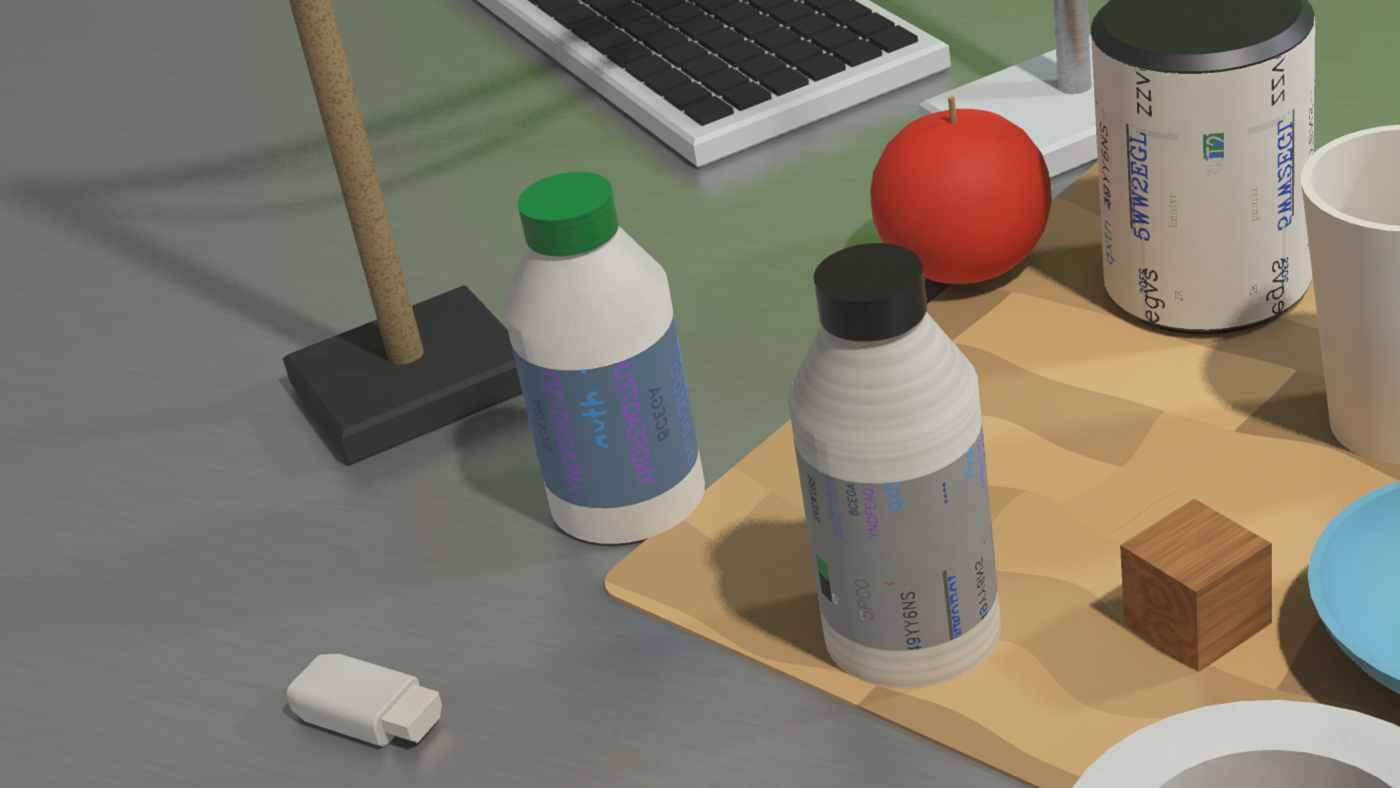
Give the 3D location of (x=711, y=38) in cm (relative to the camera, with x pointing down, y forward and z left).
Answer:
(-16.2, 100.0, -0.5)

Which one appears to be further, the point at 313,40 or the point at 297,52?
the point at 297,52

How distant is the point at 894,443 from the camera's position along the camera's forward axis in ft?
1.962

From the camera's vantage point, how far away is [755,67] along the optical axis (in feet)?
3.178

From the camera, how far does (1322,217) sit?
0.660 m

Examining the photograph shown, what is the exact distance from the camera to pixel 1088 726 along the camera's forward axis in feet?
2.049

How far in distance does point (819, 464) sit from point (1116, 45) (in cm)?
20.9

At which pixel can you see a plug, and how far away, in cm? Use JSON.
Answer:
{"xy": [363, 700], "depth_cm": 66.3}

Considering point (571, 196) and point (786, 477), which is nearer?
point (571, 196)

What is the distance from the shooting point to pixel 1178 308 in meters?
0.768

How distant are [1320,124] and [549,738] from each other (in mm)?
432

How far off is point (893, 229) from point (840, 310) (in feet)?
0.717

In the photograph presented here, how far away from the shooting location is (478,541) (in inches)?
29.20

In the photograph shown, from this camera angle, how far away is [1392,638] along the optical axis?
2.064 ft

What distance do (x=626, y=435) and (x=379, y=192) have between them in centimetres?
14.5

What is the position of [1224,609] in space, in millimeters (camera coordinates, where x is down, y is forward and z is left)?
(62, 631, -151)

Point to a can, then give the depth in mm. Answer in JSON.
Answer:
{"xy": [1204, 158], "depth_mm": 731}

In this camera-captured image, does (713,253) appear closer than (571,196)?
No

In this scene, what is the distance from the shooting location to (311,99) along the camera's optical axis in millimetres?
1050
